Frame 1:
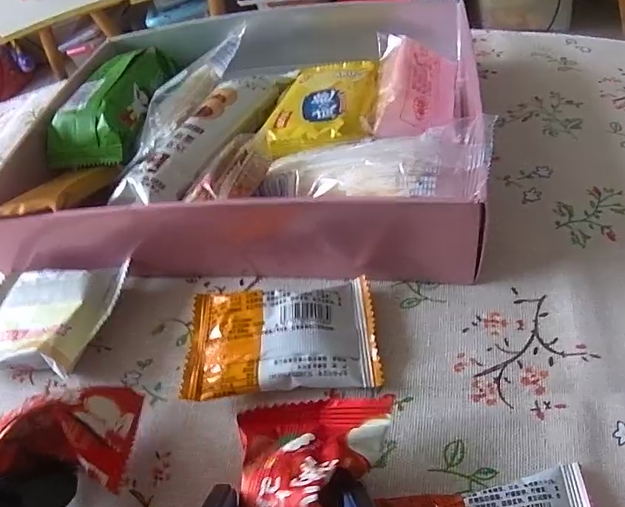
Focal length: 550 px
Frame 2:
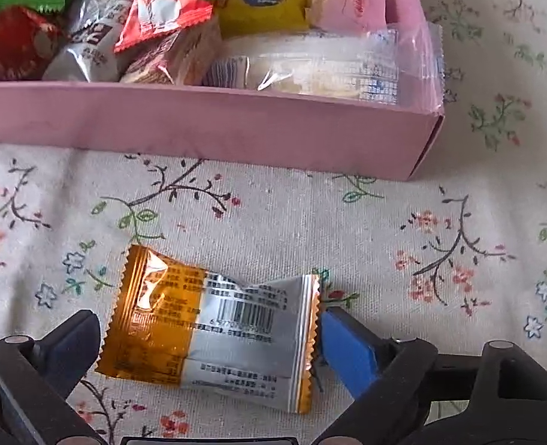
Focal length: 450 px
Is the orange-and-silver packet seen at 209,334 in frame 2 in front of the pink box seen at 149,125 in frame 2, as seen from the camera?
Yes.
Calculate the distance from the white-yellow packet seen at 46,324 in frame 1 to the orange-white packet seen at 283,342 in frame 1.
In the real scene, the white-yellow packet seen at 46,324 in frame 1 and the orange-white packet seen at 283,342 in frame 1 are separated by 0.110 meters, point to point.
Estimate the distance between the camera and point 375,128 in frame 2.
The depth of point 375,128 in frame 2 is 0.163 meters.
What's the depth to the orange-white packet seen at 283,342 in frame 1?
Measured from the camera, the orange-white packet seen at 283,342 in frame 1 is 0.200 meters away.
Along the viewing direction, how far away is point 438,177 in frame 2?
Point 438,177 in frame 2 sits 0.194 meters from the camera.
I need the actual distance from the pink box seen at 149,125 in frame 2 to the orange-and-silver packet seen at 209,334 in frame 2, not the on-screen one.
As the crow flies, the pink box seen at 149,125 in frame 2 to the orange-and-silver packet seen at 209,334 in frame 2 is 0.091 meters.
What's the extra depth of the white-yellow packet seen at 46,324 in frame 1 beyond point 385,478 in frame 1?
The distance from the camera to the white-yellow packet seen at 46,324 in frame 1 minus the distance to point 385,478 in frame 1 comes out to 0.055 meters.
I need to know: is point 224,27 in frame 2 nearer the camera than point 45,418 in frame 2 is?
No.
